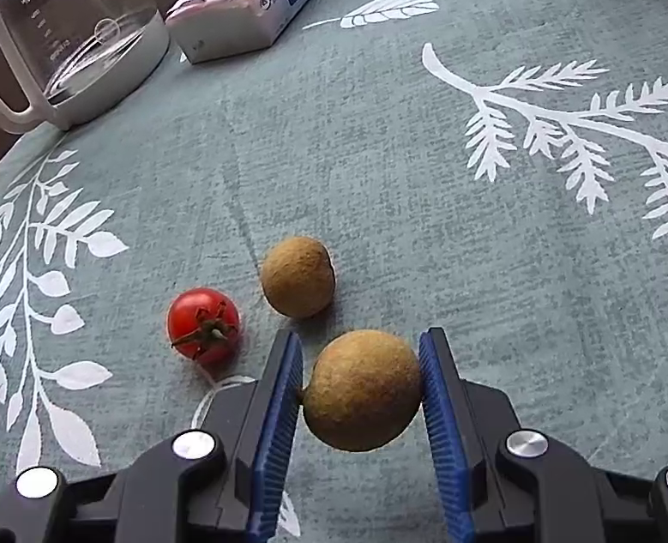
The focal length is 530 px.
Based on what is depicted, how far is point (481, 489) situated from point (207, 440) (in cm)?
4.4

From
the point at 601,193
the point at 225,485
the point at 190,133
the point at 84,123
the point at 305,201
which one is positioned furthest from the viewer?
the point at 84,123

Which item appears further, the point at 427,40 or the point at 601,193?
the point at 427,40

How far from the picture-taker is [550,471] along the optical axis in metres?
0.073

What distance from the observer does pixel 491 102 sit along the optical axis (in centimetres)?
21.1

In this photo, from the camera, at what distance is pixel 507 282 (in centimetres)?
15.9

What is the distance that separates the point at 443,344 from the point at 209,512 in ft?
0.209

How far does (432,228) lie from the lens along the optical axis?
185 millimetres

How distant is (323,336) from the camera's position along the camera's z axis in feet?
0.588

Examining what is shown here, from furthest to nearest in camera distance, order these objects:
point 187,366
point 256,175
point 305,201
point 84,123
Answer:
point 84,123
point 256,175
point 305,201
point 187,366

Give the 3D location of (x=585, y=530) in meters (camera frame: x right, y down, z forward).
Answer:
(0.033, 0.037, 0.060)

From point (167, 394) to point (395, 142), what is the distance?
0.142 m

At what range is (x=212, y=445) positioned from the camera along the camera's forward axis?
0.082 metres

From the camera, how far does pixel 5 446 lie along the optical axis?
21.1 centimetres

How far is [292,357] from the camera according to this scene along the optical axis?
0.114 metres

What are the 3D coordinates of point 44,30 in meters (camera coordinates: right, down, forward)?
(-0.274, -0.214, 0.399)

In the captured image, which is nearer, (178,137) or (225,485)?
(225,485)

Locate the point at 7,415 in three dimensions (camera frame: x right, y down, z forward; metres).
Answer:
(-0.166, 0.078, 0.226)

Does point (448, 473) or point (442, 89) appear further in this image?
point (442, 89)

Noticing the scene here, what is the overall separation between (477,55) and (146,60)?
1.102ft

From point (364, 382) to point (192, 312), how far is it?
0.094 m

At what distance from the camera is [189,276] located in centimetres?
23.0

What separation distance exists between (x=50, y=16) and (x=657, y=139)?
482mm
